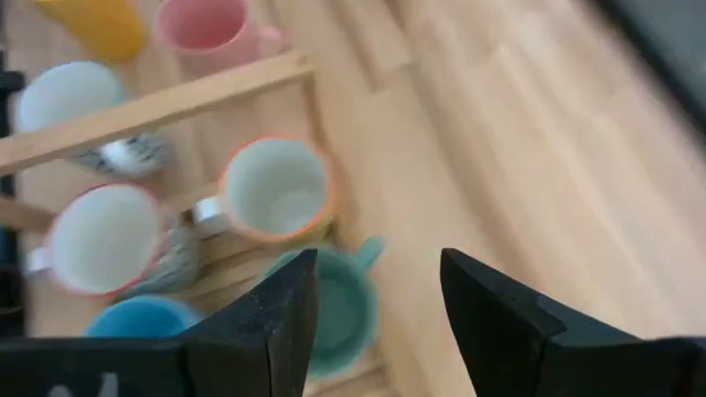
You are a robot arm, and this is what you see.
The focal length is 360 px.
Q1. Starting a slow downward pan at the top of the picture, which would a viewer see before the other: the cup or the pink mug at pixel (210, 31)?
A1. The pink mug

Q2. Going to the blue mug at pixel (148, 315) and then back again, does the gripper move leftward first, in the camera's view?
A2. Yes

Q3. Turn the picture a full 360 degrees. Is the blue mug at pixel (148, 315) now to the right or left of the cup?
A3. Left

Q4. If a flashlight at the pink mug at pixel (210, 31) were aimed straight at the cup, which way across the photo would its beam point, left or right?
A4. Right

